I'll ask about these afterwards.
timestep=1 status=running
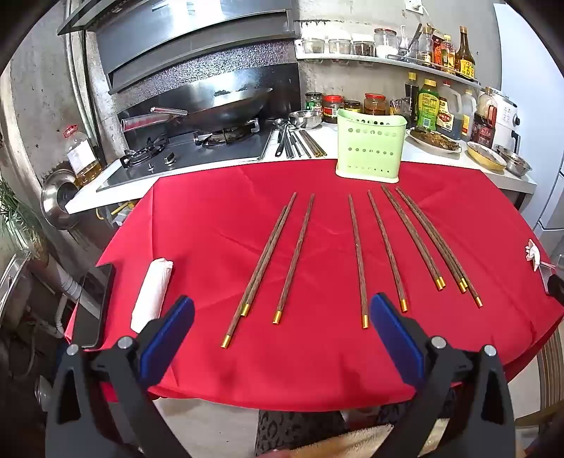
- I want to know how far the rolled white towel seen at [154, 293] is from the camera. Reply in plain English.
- That's 245 mm.
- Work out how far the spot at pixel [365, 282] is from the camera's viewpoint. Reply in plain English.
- 252 mm from the camera.
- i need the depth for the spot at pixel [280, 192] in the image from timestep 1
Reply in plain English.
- 419 mm or so.
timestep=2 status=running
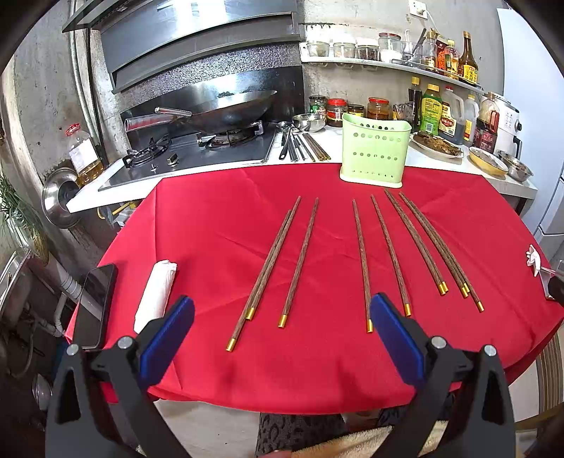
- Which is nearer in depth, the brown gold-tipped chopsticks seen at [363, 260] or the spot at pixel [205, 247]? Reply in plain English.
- Looks like the brown gold-tipped chopsticks seen at [363, 260].
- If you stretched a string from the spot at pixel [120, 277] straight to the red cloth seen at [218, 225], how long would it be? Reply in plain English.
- Just about 210 mm.
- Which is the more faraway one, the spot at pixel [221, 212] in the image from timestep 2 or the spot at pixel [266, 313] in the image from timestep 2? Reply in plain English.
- The spot at pixel [221, 212] in the image from timestep 2 is deeper.
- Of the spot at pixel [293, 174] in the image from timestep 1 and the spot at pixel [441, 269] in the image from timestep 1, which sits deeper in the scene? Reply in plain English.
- It would be the spot at pixel [293, 174] in the image from timestep 1.
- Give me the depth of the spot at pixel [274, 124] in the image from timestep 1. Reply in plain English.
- Its depth is about 755 mm.
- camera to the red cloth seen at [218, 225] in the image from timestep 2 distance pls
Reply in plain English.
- 375 mm.
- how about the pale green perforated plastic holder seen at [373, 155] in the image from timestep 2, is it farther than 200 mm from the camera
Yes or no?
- Yes
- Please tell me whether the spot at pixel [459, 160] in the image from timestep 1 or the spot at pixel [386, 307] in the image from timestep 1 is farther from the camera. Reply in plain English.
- The spot at pixel [459, 160] in the image from timestep 1 is further away.
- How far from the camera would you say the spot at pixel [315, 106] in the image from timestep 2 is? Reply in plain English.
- Depth: 732 mm.
